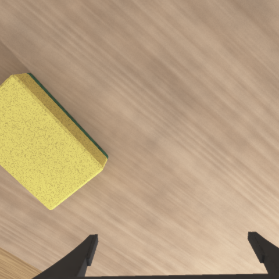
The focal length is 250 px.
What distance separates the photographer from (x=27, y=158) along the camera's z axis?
242 mm

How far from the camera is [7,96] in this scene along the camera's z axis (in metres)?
0.23

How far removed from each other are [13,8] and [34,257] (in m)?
0.27

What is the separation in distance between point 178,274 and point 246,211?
0.388 feet

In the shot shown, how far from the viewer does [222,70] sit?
238mm

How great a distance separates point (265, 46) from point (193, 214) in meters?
0.19

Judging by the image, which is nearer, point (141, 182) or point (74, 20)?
point (74, 20)

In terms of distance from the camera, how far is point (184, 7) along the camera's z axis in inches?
8.82

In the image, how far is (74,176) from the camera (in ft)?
0.81

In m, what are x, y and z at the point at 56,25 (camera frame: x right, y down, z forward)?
(-0.076, -0.103, 0.236)

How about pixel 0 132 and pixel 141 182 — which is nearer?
pixel 0 132

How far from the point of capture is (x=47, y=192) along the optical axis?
252 millimetres

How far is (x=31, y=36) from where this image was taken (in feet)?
0.79

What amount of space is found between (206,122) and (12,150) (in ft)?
0.62

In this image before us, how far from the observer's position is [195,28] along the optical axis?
0.750 feet

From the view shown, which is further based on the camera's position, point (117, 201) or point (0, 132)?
point (117, 201)

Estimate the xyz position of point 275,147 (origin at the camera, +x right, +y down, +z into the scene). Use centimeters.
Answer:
(14.3, 0.8, 25.9)
